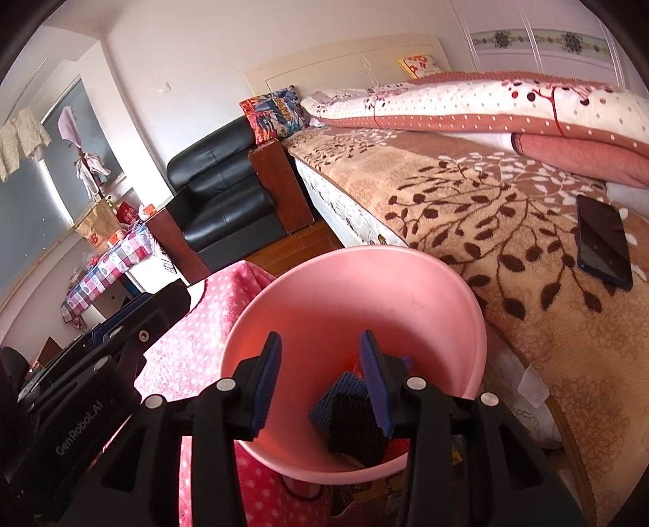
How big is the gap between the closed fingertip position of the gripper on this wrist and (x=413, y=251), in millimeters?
142

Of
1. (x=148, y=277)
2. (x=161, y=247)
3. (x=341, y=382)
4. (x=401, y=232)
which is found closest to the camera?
(x=341, y=382)

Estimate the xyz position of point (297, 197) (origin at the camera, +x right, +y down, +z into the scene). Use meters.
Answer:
(-0.142, -0.436, 1.347)

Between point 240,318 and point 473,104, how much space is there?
51.5cm

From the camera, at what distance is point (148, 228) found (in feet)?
3.903

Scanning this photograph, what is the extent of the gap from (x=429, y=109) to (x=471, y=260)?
1.420 feet

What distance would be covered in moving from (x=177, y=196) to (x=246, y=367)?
5.323 ft

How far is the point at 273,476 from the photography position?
0.168 m

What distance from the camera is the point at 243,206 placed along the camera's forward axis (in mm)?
1287

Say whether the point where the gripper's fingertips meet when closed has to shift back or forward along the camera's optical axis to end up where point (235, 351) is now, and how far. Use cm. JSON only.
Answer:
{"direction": "forward", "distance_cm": 9.4}

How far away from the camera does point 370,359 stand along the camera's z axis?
0.097 metres

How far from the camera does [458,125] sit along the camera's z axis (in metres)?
0.395

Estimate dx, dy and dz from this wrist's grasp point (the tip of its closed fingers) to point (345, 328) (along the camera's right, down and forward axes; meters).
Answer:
(0.027, 0.031, 0.183)

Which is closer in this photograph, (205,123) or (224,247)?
(224,247)

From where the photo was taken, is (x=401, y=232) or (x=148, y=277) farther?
(x=148, y=277)

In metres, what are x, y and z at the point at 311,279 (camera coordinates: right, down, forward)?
(-0.013, 0.005, 0.278)

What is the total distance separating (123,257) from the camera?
1.240 meters

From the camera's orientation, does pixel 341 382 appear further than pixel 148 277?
No

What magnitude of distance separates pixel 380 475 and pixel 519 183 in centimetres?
36.8

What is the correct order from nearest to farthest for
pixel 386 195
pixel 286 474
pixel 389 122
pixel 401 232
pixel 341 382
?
1. pixel 286 474
2. pixel 341 382
3. pixel 401 232
4. pixel 386 195
5. pixel 389 122

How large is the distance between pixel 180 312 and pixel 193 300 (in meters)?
0.294

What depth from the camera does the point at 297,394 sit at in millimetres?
287

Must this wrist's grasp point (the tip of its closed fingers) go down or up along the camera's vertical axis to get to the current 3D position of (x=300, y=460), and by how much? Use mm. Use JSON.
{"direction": "down", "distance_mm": 117}

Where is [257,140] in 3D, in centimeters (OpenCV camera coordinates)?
(-43.5, -90.4, 145.6)

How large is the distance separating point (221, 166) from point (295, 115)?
626mm

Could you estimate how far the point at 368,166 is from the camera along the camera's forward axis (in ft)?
1.676

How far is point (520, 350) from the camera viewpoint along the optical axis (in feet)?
0.516
